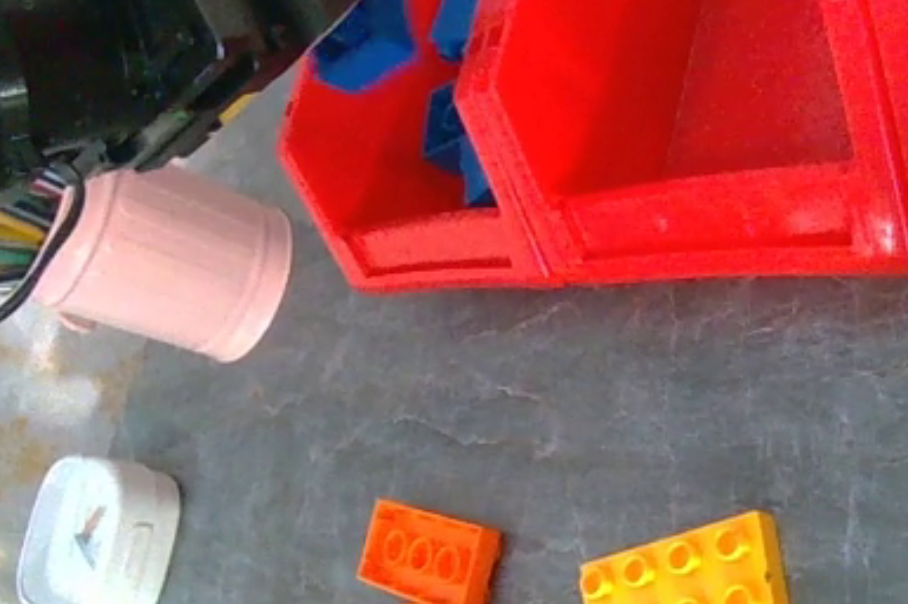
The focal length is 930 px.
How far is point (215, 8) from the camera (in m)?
0.214
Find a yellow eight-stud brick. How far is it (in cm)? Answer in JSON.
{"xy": [685, 591], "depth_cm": 25.6}
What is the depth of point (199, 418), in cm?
51.8
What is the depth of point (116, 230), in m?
0.427
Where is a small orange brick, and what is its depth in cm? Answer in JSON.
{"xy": [432, 555], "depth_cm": 33.1}
